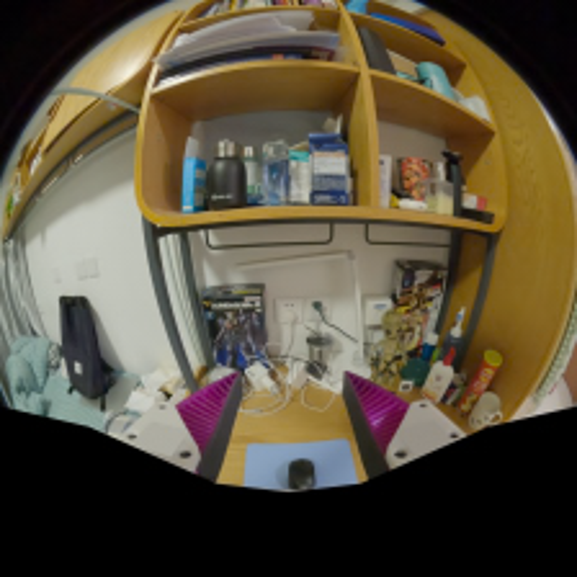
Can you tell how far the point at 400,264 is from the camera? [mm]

Somewhere near 651 millimetres.

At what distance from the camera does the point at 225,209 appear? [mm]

Approximately 374 millimetres.

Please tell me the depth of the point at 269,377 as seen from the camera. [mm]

Its depth is about 669 millimetres.

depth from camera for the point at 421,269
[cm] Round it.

I'd say 62 centimetres.

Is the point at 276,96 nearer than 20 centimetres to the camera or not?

No

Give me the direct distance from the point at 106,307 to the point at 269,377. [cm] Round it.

Approximately 75 centimetres.

